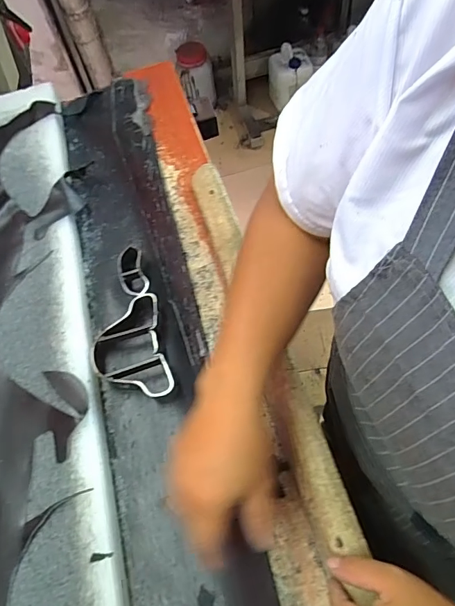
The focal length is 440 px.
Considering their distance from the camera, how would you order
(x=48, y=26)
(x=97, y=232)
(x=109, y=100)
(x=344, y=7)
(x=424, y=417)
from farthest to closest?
(x=344, y=7)
(x=48, y=26)
(x=109, y=100)
(x=97, y=232)
(x=424, y=417)

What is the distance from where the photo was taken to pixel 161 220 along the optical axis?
2.052ft

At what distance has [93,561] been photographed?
0.42 m

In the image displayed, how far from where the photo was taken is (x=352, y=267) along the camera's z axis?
0.31m

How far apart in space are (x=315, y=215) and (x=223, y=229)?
21.5 cm

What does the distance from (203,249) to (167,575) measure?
0.38 meters

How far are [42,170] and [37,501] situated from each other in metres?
0.47

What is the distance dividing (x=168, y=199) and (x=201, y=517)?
44.8 cm

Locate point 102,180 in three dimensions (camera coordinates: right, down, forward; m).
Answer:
(-0.199, -0.195, 0.701)

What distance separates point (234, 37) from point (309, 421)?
2.08 meters

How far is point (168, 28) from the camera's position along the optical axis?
2.00 meters

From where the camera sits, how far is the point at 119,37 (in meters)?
1.90

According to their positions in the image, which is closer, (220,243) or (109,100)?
(220,243)

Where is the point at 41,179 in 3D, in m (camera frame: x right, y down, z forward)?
(-0.279, -0.185, 0.659)

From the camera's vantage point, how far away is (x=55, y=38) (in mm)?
1703

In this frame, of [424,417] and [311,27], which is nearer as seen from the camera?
[424,417]

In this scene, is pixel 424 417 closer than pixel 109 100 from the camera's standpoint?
Yes

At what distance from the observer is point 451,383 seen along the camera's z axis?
9.31 inches

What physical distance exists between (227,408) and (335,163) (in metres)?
0.20

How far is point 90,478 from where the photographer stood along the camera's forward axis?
0.46 m

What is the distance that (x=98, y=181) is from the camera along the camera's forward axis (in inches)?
27.52

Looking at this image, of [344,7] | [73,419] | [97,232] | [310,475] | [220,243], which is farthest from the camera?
[344,7]

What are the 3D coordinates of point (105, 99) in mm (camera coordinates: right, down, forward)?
(-213, -356, 768)
